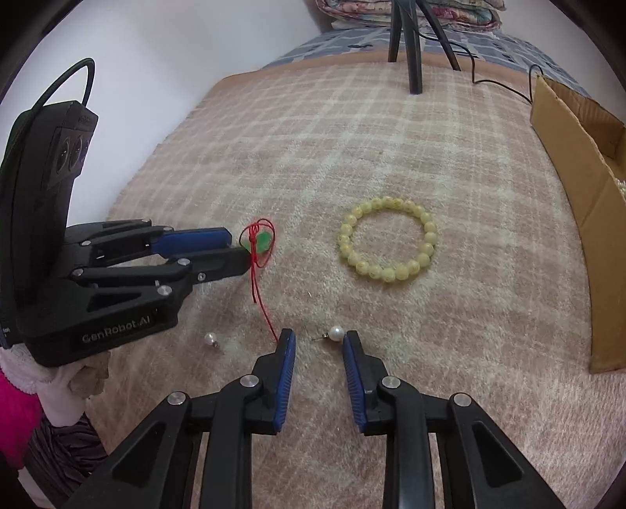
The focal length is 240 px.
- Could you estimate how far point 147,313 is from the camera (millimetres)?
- Roughly 80 millimetres.
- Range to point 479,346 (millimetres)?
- Roughly 97 millimetres from the viewpoint.
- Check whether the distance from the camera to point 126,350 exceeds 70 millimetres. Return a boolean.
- true
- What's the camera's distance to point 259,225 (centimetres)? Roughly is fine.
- Approximately 18 centimetres.
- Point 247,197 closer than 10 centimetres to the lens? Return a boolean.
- false
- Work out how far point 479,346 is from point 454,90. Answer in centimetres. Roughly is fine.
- It comes to 29 centimetres.
